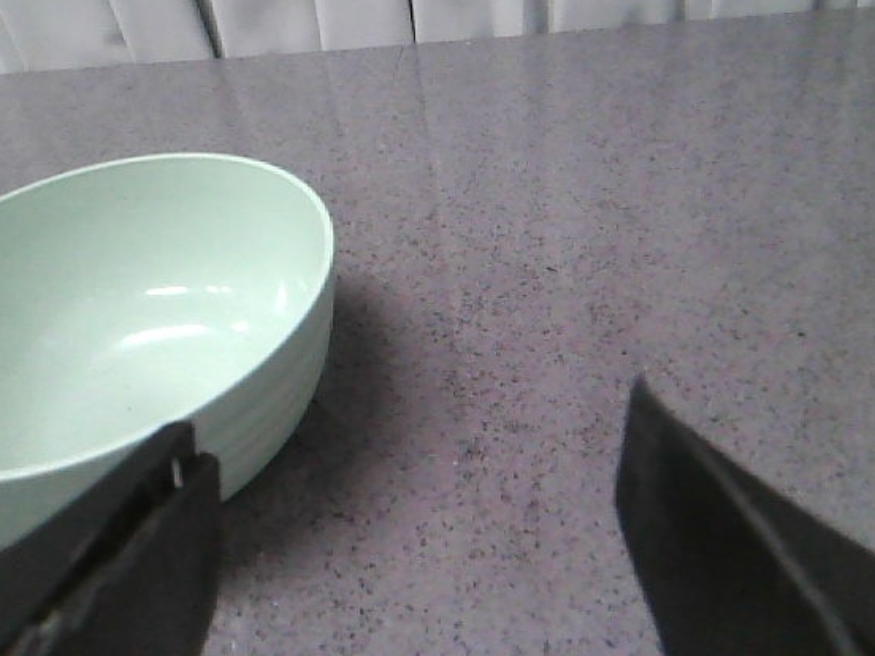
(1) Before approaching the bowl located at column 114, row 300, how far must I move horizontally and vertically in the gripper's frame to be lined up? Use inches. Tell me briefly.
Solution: The gripper should go 5.9 in left and 3.6 in down.
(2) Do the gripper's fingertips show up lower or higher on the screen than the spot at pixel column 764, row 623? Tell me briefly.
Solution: The gripper's fingertips are higher in the picture.
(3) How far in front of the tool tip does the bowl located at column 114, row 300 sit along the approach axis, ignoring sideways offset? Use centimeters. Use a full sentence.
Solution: Ignoring sideways offset, the bowl located at column 114, row 300 is ahead of the fingertips along the tool axis by 27.1 cm.
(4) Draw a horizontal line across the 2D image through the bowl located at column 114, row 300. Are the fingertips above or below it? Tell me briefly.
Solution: The fingertips appear below the bowl located at column 114, row 300 in the 2D image.
